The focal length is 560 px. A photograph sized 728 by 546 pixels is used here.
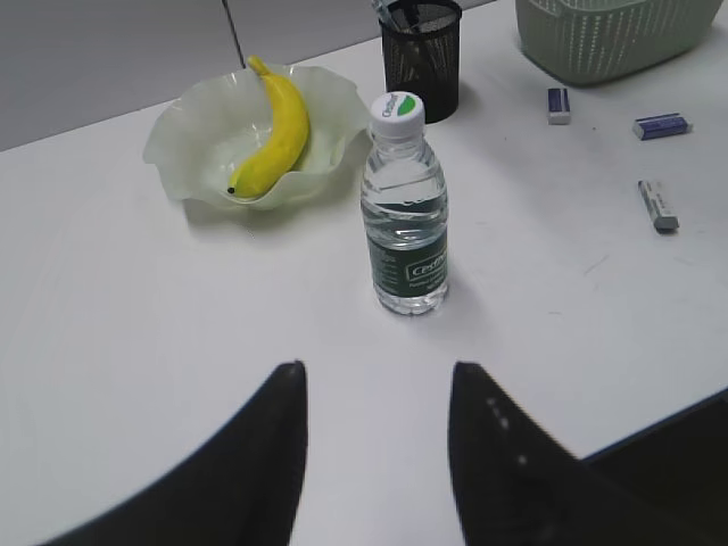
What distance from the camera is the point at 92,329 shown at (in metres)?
0.46

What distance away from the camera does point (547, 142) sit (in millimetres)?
552

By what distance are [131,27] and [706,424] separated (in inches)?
25.69

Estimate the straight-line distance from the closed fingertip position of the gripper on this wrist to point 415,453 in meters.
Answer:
0.26

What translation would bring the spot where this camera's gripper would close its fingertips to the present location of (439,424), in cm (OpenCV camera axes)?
(4.7, 7.9, 25.1)

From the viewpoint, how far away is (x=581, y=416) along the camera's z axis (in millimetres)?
364

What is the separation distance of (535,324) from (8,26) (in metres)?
0.59

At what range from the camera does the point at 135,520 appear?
0.07m

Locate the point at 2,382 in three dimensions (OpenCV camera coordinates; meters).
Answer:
(-0.279, 0.101, 0.437)

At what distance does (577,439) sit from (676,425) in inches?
2.66

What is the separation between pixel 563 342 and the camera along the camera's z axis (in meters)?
0.40

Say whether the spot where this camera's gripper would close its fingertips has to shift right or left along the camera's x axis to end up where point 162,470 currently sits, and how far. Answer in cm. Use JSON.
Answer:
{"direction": "left", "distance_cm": 13.6}

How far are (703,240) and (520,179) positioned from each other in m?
0.16

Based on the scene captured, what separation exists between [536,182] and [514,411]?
450mm

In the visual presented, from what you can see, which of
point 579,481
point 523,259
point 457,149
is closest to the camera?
point 579,481

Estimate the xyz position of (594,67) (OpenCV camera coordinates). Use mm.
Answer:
(239, -191, 584)

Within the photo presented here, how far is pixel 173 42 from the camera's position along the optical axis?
2.137 ft

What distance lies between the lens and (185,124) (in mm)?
578

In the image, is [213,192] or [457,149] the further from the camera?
[457,149]

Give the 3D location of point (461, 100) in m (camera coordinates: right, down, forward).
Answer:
(0.108, -0.167, 0.620)

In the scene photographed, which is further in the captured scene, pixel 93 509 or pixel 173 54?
pixel 173 54

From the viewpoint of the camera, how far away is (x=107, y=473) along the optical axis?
0.38 meters

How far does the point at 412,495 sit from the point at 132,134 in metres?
0.51

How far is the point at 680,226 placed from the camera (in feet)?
1.51

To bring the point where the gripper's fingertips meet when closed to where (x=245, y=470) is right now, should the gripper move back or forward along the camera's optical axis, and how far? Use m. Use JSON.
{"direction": "back", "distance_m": 0.042}

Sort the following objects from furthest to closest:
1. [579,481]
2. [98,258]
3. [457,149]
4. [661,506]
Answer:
[457,149] > [98,258] > [661,506] > [579,481]

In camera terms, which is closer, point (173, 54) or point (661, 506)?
point (661, 506)
